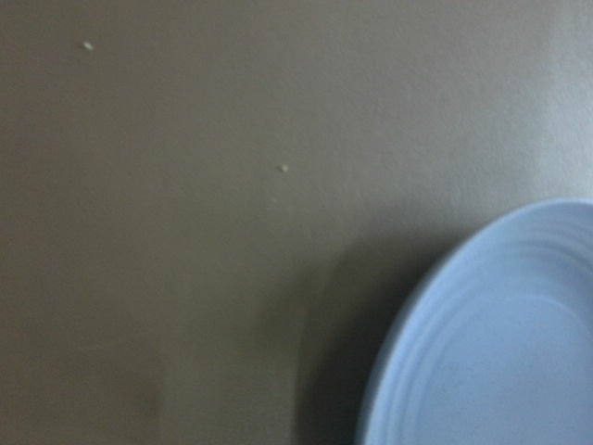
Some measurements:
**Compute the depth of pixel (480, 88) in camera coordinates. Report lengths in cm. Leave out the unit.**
21.0

